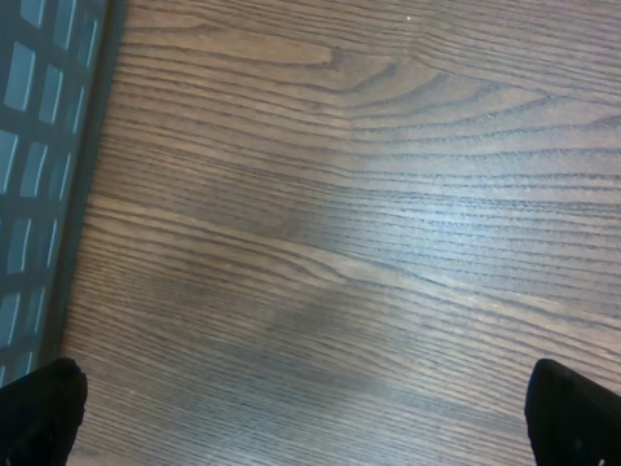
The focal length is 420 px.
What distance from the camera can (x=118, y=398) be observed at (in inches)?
10.50

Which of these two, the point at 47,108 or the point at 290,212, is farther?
the point at 290,212

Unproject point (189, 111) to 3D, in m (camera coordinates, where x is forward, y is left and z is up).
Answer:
(0.267, 0.078, 0.078)

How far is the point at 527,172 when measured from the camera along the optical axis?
0.254m

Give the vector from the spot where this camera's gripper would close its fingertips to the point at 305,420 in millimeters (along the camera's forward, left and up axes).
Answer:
(164, -1, -82)

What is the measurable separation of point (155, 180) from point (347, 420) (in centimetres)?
19.3

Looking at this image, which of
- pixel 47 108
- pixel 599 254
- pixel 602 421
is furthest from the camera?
pixel 599 254

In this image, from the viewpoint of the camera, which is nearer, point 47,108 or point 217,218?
point 47,108

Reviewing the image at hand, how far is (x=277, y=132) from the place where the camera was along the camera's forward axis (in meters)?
0.264

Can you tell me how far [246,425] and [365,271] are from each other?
4.81 inches

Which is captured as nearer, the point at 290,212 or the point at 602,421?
the point at 602,421

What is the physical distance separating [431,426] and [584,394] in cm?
20.5

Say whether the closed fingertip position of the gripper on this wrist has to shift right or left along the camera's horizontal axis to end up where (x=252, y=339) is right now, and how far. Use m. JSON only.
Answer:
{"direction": "left", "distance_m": 0.033}

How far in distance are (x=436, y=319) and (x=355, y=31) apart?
184 mm

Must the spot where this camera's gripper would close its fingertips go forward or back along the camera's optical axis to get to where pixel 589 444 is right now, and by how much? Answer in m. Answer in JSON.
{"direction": "back", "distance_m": 0.025}

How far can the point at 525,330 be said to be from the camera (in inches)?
9.94

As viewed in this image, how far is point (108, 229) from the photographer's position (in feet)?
0.882

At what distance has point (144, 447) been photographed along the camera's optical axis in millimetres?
265

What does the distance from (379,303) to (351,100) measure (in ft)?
0.415

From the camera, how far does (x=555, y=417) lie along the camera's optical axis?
0.078 meters

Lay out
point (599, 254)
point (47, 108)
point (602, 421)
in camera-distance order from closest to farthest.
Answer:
point (602, 421), point (47, 108), point (599, 254)

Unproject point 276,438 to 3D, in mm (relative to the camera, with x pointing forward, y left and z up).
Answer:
(260, 21, -128)

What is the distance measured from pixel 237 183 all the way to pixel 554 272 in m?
0.199

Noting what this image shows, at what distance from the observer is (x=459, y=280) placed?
0.255 meters

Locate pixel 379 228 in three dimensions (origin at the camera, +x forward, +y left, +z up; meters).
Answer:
(0.259, -0.042, 0.003)

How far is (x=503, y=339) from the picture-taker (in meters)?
0.253

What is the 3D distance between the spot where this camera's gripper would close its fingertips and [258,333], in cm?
17.2
